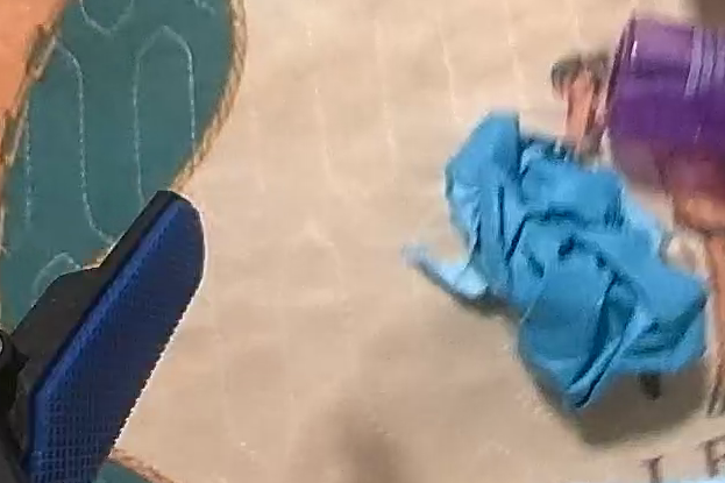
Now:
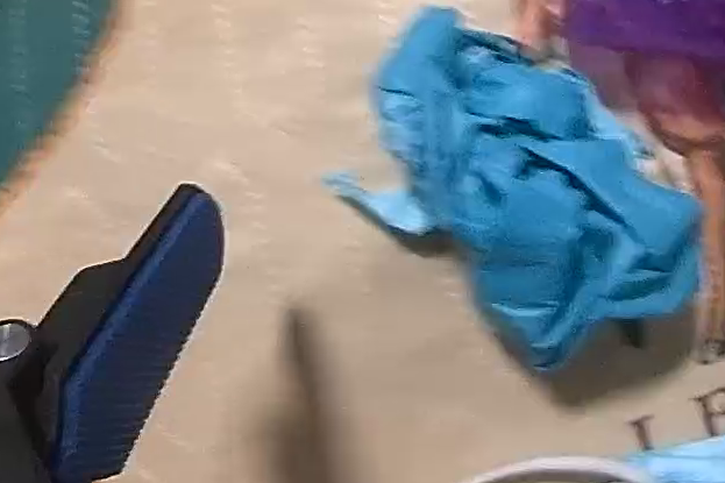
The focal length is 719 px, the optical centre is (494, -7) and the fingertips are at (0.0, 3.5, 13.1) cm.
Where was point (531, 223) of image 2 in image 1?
[567, 292]
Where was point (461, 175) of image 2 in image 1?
[511, 251]
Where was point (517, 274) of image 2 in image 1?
[553, 332]
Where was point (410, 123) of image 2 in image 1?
[471, 208]
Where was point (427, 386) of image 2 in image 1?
[475, 422]
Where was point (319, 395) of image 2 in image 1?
[382, 425]
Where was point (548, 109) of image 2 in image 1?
[588, 200]
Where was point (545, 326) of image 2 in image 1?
[574, 375]
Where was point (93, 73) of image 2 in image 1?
[200, 149]
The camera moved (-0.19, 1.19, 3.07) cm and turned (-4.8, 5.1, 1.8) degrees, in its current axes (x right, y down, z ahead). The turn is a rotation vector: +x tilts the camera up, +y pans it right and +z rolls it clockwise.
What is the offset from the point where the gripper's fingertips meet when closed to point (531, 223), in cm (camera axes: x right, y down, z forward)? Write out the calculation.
In image 1: (567, 292)
Lens distortion: too large to triangulate
Estimated depth ≈ 11.2 cm
Right of the camera = (x − centre x) × depth ÷ focal length = (531 − 494) × 11.2 ÷ 719 = 0.6 cm
Down from the camera = (y − centre y) × depth ÷ focal length = (223 − (-7)) × 11.2 ÷ 719 = 3.6 cm
Offset = (right, down, depth) − fingertips = (0.6, 3.6, 11.2) − (0.0, 3.5, 13.1) = (0.6, 0.1, -1.9) cm
If I closed now, would that point be between the fingertips? yes
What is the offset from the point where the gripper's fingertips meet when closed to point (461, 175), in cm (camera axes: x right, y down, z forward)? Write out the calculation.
In image 1: (511, 251)
Lens distortion: too large to triangulate
Estimated depth ≈ 11.9 cm
Right of the camera = (x − centre x) × depth ÷ focal length = (461 − 494) × 11.9 ÷ 719 = -0.5 cm
Down from the camera = (y − centre y) × depth ÷ focal length = (175 − (-7)) × 11.9 ÷ 719 = 3.0 cm
Offset = (right, down, depth) − fingertips = (-0.5, 3.0, 11.9) − (0.0, 3.5, 13.1) = (-0.5, -0.5, -1.2) cm
If I closed now, would that point be between the fingertips? yes
